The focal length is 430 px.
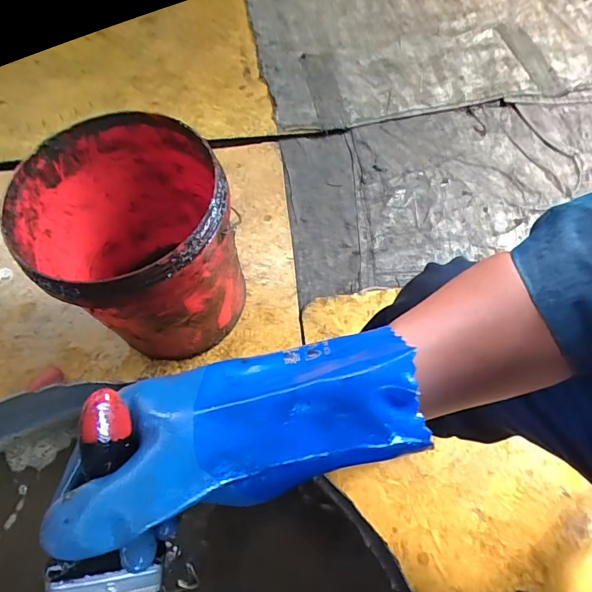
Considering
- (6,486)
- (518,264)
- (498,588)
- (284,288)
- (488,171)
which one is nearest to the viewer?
(518,264)

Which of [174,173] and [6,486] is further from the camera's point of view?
[174,173]

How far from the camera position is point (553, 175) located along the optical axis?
96.7cm

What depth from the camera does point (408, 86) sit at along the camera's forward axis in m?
1.072

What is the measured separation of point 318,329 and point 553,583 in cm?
54.1

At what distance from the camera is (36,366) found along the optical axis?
871 millimetres

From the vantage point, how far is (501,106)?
1.062 metres

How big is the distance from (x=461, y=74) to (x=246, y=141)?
23.17 inches

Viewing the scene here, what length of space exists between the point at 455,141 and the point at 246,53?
648mm

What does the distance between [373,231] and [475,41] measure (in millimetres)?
737

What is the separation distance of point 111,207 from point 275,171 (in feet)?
1.227

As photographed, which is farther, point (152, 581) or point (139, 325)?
point (139, 325)

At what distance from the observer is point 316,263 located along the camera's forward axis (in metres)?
0.915

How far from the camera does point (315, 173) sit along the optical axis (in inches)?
39.12

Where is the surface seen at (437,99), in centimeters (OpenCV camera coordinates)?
(34.8, -48.4, 107.1)

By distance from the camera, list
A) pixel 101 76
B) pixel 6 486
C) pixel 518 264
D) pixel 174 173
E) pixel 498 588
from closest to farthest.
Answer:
pixel 518 264 → pixel 6 486 → pixel 498 588 → pixel 174 173 → pixel 101 76

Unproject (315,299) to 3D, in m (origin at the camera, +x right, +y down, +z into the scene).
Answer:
(0.039, 0.007, 0.852)

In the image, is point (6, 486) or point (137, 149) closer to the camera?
point (6, 486)

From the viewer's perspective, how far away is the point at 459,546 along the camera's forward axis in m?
0.677

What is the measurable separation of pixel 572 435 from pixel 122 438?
12.65 inches

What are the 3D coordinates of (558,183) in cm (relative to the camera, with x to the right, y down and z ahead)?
(58.0, -24.9, 96.2)

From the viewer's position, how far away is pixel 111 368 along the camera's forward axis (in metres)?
0.858

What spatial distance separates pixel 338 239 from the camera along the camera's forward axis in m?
0.929
